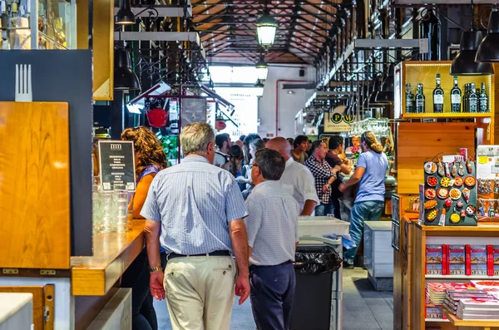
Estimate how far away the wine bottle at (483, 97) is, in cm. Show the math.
Edge pixels: (482, 82), (483, 112)
Physical size ~ 25.0 cm
Size in pixels = sqrt((483 - 482)**2 + (112 - 82)**2) = 30 px
Focal length ~ 710 px
Depth = focal length * physical size / size in pixels = 710 * 25.0 / 30 = 591.7 cm
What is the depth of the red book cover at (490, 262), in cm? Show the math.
Edge pixels: (489, 244), (490, 276)
Physical size ~ 22.8 cm
Size in pixels = sqrt((490 - 489)**2 + (276 - 244)**2) = 32 px
Depth = focal length * physical size / size in pixels = 710 * 22.8 / 32 = 505.9 cm
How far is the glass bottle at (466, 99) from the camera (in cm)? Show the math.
Edge pixels: (467, 83), (464, 112)
Physical size ~ 24.5 cm
Size in pixels = sqrt((467 - 464)**2 + (112 - 83)**2) = 29 px
Depth = focal length * physical size / size in pixels = 710 * 24.5 / 29 = 599.8 cm
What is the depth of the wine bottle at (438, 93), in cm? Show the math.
Edge pixels: (438, 73), (438, 113)
Physical size ~ 33.6 cm
Size in pixels = 113 - 73 = 40 px
Depth = focal length * physical size / size in pixels = 710 * 33.6 / 40 = 596.4 cm
